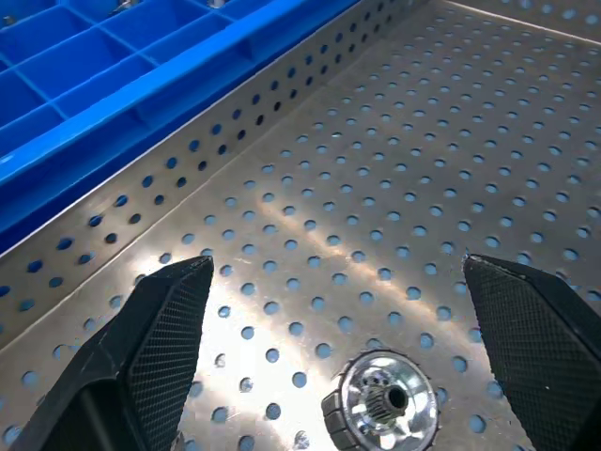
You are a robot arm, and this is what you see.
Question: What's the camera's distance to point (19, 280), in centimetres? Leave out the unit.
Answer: 16.8

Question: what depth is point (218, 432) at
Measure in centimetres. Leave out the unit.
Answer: 15.4

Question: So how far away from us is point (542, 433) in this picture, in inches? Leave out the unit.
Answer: 2.8

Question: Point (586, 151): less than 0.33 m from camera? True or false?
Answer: true

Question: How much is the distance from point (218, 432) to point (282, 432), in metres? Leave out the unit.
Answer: 0.027

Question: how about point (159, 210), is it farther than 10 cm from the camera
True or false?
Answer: true

